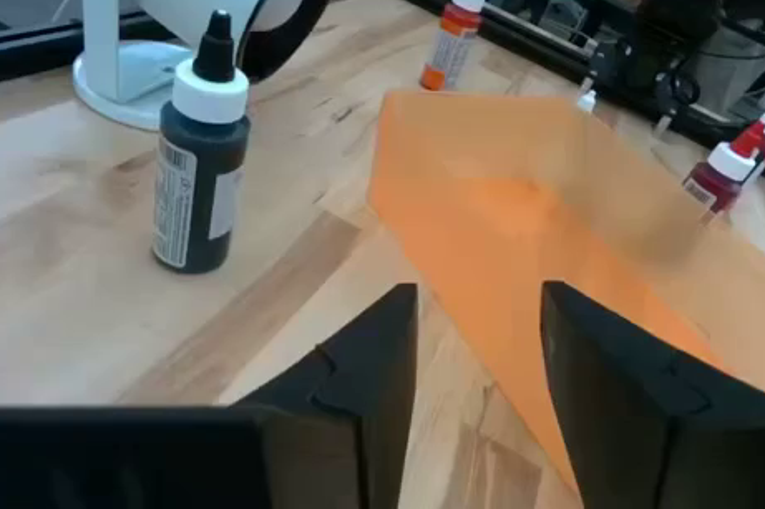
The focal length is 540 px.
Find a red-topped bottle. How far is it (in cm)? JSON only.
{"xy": [714, 183], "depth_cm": 37.8}
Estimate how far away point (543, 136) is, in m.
0.434
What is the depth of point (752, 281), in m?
0.326
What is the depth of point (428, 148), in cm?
29.2
